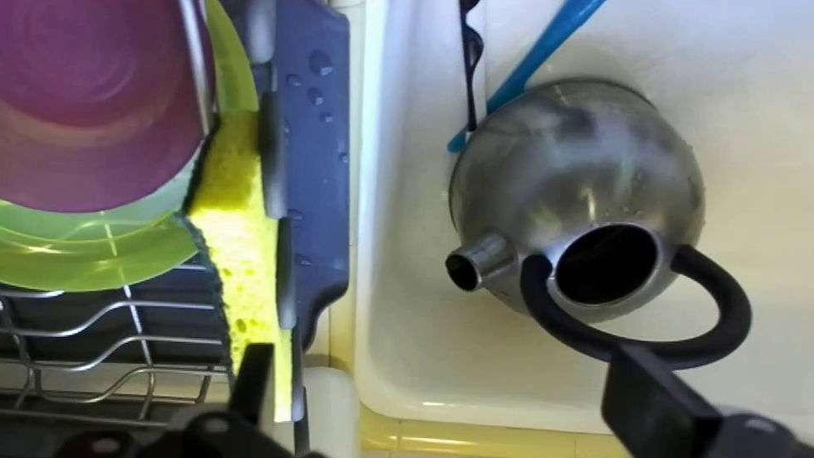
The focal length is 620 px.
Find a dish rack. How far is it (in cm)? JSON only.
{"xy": [3, 363], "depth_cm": 43.4}
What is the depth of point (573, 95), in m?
0.48
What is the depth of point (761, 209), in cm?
54.9
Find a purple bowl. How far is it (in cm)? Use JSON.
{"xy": [37, 89], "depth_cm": 27.5}
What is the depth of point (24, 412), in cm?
42.5
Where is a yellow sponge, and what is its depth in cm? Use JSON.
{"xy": [235, 231], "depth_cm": 20.6}
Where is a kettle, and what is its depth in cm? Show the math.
Pixel: (577, 204)
Edges: (466, 146), (746, 295)
Span in the image = sqrt((746 - 466)^2 + (295 - 146)^2) = 317 px
Physical span: about 22.9 cm
Distance = focal length * physical span / span in the image = 620 * 22.9 / 317 = 44.8 cm
